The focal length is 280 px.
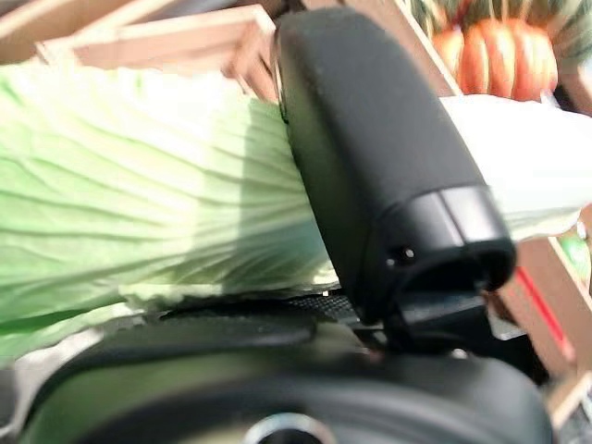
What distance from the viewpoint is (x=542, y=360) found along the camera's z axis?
0.511 metres

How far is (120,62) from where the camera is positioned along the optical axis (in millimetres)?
406

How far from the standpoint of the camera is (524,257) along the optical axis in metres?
0.451

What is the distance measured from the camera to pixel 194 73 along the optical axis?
1.764 ft

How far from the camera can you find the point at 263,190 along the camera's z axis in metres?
0.090
